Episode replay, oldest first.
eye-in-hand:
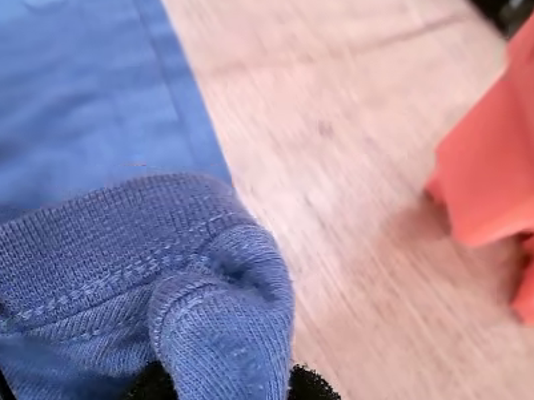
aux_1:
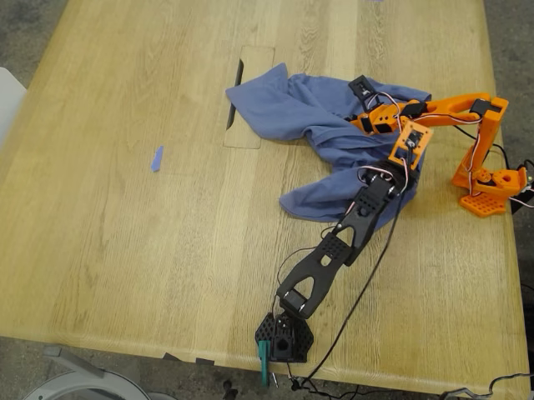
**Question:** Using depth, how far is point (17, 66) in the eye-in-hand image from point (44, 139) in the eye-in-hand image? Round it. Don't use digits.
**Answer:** two inches

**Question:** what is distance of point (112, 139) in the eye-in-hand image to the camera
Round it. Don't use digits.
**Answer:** eight inches

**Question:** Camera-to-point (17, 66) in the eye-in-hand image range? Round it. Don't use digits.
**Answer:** nine inches

